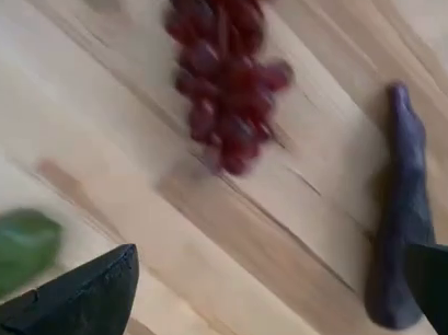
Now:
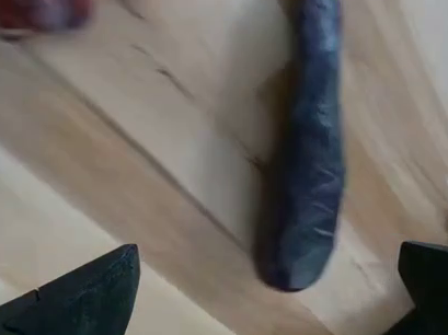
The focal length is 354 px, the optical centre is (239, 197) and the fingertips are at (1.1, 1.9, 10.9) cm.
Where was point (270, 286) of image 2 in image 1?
[379, 325]
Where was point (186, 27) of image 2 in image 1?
[316, 152]
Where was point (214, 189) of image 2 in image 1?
[337, 256]
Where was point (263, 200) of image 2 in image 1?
[373, 261]
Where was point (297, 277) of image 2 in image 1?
[401, 318]
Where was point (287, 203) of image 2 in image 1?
[392, 266]
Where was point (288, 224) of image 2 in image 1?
[393, 281]
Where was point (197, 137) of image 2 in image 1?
[325, 220]
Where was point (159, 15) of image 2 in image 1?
[298, 147]
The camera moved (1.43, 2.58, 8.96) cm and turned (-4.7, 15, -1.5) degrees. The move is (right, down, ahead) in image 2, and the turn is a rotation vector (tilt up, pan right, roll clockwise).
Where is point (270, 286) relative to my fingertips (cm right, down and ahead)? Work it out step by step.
Same point in image 1: (379, 325)
Lens distortion: small
Without the rotation = (379, 325) rotated by (4.7, -15, 1.5) degrees = (275, 288)
Parallax in x = 275 − 270 = 5 px, too small to triangulate
Depth by eye ≈ 18.7 cm
Right of the camera = (x − centre x) × depth / focal length = (270 − 239) × 18.7 / 354 = 1.6 cm
Down from the camera = (y − centre y) × depth / focal length = (286 − 197) × 18.7 / 354 = 4.7 cm
From the fingertips = (right, down, depth) − fingertips = (1.6, 4.7, 18.7) − (1.1, 1.9, 10.9) = (0.5, 2.8, 7.8) cm
Between the fingers? no
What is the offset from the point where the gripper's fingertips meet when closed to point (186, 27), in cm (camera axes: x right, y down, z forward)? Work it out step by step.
Same point in image 1: (316, 152)
Lens distortion: small
Without the rotation = (316, 152) rotated by (4.7, -15, 1.5) degrees = (224, 124)
Parallax in y = 124 − 27 = 97 px
Pixels from centre = 124 − 197 = -73 px
Depth = (focal length × move down − pixels from centre × move ahead) / parallax = (354 × 2.58 − (-73) × 8.96) / 97 = (913.32 − (-654.08)) / 97 = 1567.4 / 97 = 16.2 cm
Right of the camera = (x − centre x) × depth / focal length = (186 − 239) × 16.2 / 354 = -2.4 cm
Down from the camera = (y − centre y) × depth / focal length = (27 − 197) × 16.2 / 354 = -7.8 cm
From the fingertips = (right, down, depth) − fingertips = (-2.4, -7.8, 16.2) − (1.1, 1.9, 10.9) = (-3.5, -9.7, 5.3) cm
Between the fingers? no
